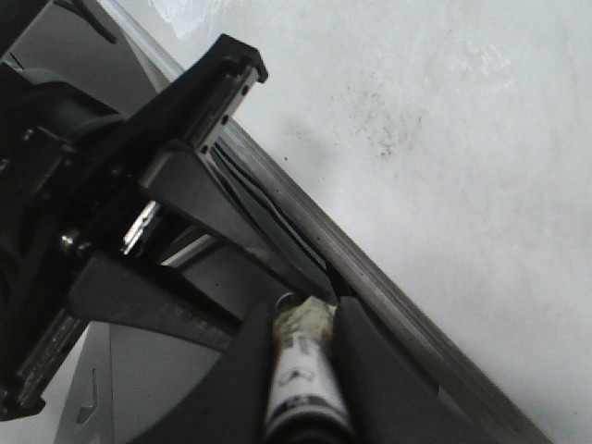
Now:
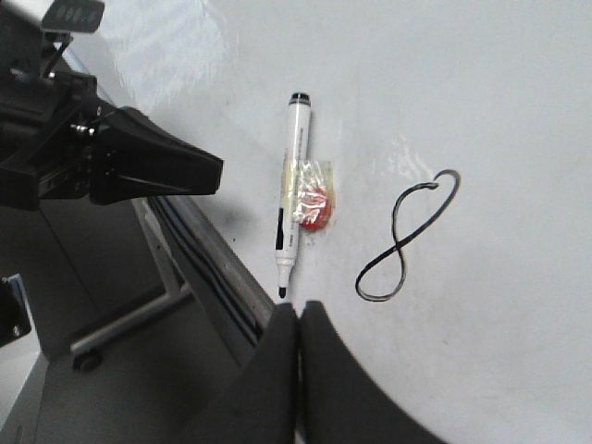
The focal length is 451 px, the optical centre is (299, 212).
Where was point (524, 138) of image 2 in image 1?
out of view
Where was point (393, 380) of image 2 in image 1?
[523, 325]
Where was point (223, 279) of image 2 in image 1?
[278, 208]
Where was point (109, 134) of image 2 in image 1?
moved
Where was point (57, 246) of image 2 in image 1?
hidden
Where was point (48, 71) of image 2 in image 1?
moved
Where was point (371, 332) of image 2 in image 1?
[484, 262]
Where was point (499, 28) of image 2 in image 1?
out of view
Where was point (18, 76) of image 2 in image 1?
moved
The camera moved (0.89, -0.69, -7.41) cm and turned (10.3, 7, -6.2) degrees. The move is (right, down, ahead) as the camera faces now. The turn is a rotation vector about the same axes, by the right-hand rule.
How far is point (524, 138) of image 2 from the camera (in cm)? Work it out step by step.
Match in image 1: out of view, so can't triangulate
Estimated depth ≈ 23.2 cm
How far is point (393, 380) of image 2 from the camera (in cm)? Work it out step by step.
Match in image 1: (523, 325)
Lens distortion: small
Without the rotation = (523, 325) rotated by (-10.3, -7, 6.2) degrees = (452, 429)
Disparity in x = 452 - 393 = 59 px
Pixels from centre = 452 - 299 = 153 px
Depth = (focal length × move right - pixels from centre × move ahead) / disparity = (451 × 0.89 - 153 × (-7.41)) / 59 = (401.39 - (-1133.73)) / 59 = 1535.12 / 59 = 26.0 cm
